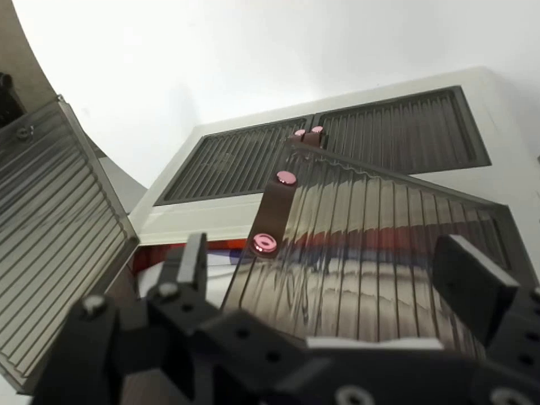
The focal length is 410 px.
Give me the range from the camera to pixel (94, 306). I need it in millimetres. 101 mm
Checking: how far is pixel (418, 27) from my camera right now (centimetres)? 59 cm
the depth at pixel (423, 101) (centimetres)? 55 cm
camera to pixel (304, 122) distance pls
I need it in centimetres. 62 cm
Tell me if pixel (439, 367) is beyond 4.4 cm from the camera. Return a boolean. true
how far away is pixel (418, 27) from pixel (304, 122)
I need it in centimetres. 20 cm
